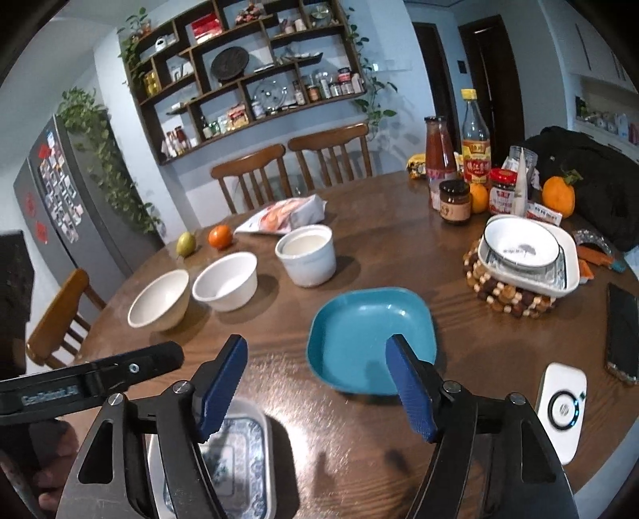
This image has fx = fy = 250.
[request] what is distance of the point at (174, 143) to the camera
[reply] From the viewpoint of this photo, the point at (174, 143) is 45.7 inches away.
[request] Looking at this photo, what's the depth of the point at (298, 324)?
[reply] The distance from the camera to the point at (298, 324) comes out to 12.1 inches.
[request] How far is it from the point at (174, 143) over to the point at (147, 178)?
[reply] The real-world distance between the point at (174, 143) and the point at (147, 178) is approximately 10.7 inches.
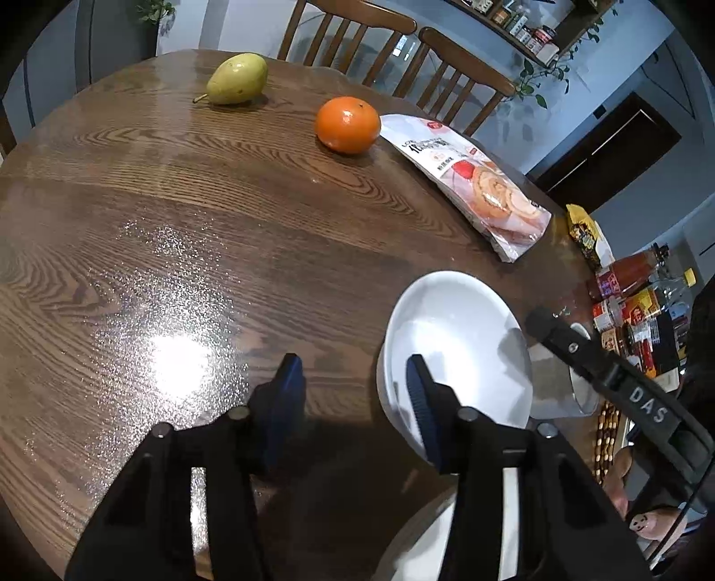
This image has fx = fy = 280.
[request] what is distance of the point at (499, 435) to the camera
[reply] From the viewpoint of this photo, the point at (499, 435) is 2.7 inches away.
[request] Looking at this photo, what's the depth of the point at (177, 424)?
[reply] The distance from the camera to the point at (177, 424) comes out to 4.1 inches.
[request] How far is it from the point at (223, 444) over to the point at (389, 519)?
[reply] The real-world distance between the point at (223, 444) and the point at (389, 519) is approximately 5.0 inches.
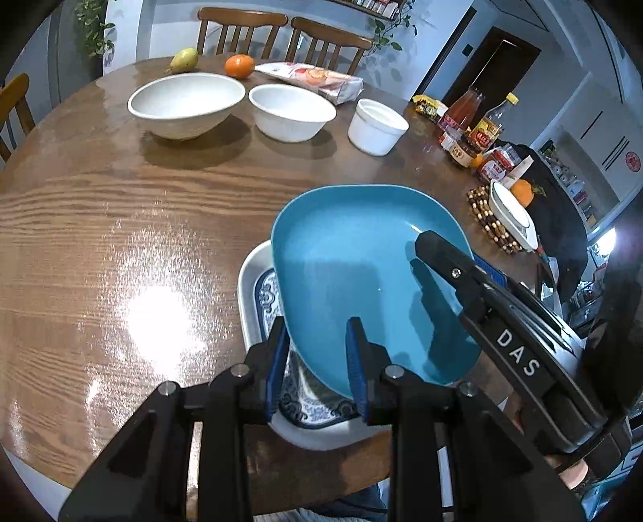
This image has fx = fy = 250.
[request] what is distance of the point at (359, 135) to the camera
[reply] From the viewpoint of this photo, the point at (359, 135) is 12.5 inches away.
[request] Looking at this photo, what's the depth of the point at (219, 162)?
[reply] The distance from the camera to the point at (219, 162) comes out to 9.1 inches.
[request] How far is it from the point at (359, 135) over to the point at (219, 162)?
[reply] The real-world distance between the point at (359, 135) and the point at (219, 162) is approximately 7.9 inches.
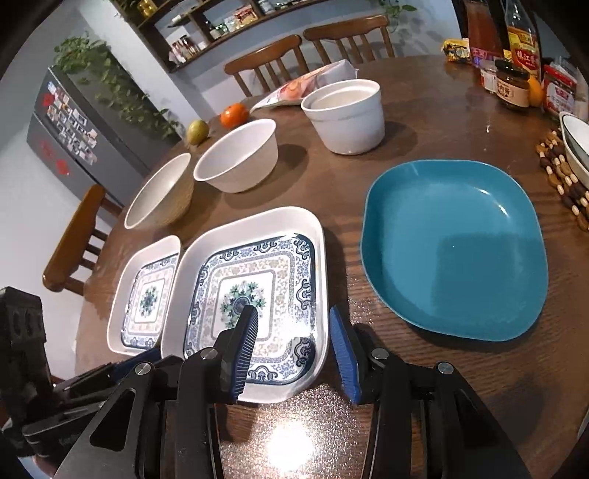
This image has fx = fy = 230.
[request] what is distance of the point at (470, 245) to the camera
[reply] From the viewpoint of this photo, the point at (470, 245) is 4.7 inches away.
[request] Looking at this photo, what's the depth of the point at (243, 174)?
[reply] The distance from the camera to the point at (243, 174) comes out to 8.7 inches.
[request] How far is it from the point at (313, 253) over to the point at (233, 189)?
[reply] The real-world distance between the point at (313, 253) and the point at (233, 189) is approximately 5.3 inches.
